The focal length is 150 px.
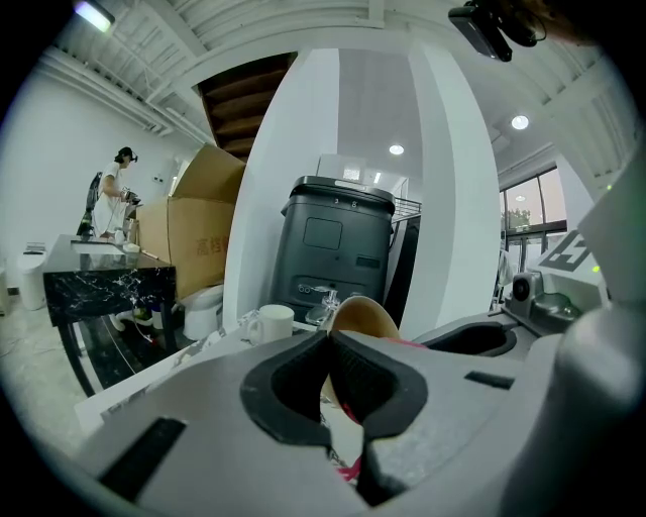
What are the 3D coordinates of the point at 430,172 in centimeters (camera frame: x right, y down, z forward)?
(44.7, -36.4, 52.0)

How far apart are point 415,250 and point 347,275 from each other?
1.591 feet

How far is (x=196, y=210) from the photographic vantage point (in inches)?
23.02

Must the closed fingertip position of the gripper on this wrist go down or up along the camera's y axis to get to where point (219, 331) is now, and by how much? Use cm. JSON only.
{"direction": "down", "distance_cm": 10.9}

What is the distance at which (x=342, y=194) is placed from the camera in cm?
63.6

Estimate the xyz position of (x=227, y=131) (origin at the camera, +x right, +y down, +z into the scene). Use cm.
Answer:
(-135.7, -176.2, 154.4)

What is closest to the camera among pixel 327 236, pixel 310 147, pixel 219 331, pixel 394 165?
pixel 219 331

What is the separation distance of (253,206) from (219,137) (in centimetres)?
216.6

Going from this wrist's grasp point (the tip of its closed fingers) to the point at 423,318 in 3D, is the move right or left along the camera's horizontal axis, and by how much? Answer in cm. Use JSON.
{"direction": "right", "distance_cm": 32.5}

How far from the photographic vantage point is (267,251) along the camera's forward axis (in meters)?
0.897

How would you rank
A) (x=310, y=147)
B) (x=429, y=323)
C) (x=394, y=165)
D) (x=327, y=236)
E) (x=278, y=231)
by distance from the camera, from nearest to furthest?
1. (x=429, y=323)
2. (x=327, y=236)
3. (x=278, y=231)
4. (x=310, y=147)
5. (x=394, y=165)

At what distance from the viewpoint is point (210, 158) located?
1.530 feet

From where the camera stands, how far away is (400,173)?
3480 millimetres

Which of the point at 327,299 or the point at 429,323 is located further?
the point at 429,323

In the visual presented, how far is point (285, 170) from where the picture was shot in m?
0.921

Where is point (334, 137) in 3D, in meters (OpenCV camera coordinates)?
(0.186, -2.327, 2.499)

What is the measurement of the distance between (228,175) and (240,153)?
184.3cm

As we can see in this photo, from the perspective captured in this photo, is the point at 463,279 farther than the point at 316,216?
No

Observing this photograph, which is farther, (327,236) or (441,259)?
(327,236)

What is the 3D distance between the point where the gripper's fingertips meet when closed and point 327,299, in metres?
0.226

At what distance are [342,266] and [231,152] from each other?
2.476 m

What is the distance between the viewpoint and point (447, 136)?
14.46 inches

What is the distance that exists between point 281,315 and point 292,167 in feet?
3.498

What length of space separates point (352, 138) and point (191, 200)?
13.109ft

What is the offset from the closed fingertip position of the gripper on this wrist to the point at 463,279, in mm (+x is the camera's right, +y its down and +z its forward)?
(396, 9, 241)

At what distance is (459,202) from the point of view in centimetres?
35.2

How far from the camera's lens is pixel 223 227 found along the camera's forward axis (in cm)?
77.5
